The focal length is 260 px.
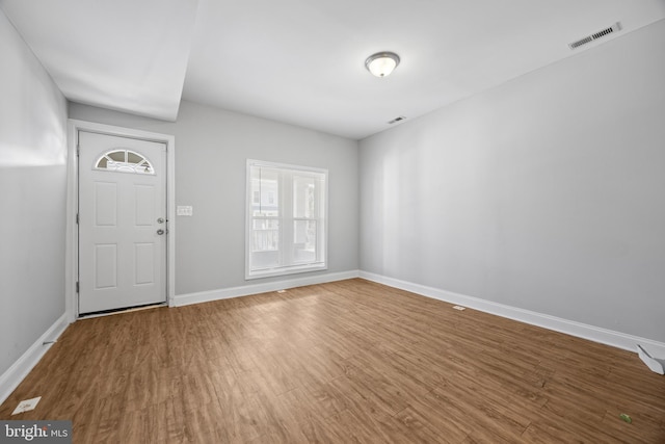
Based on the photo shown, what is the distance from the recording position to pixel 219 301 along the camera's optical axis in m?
3.94

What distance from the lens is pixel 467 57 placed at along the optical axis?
2836 mm

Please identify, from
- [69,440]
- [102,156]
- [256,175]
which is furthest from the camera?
[256,175]

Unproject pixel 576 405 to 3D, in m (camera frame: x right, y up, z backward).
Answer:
(1.60, -1.20, -1.71)

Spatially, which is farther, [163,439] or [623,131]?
[623,131]

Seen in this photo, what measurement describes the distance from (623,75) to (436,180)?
6.96 feet

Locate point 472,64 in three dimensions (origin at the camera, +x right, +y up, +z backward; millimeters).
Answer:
(1585, 1780, -2967)

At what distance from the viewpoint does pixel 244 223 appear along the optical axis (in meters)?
4.25

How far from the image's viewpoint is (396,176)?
4.81 metres

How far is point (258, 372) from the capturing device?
2.08m

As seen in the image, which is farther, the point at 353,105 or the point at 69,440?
the point at 353,105

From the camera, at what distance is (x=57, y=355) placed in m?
2.34

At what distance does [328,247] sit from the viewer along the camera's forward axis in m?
5.26

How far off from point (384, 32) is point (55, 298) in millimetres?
4301

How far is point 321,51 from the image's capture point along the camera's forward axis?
2.72 meters

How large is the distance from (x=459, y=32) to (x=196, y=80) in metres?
2.97

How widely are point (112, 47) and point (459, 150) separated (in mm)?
4060

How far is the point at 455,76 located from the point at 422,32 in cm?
100

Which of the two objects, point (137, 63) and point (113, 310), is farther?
point (113, 310)

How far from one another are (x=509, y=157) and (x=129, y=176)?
4.94 metres

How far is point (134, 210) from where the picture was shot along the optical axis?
3.51 metres

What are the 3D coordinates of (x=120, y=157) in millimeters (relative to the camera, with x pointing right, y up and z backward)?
(-2809, 852, -3457)

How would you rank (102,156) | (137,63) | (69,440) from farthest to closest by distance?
(102,156) > (137,63) > (69,440)
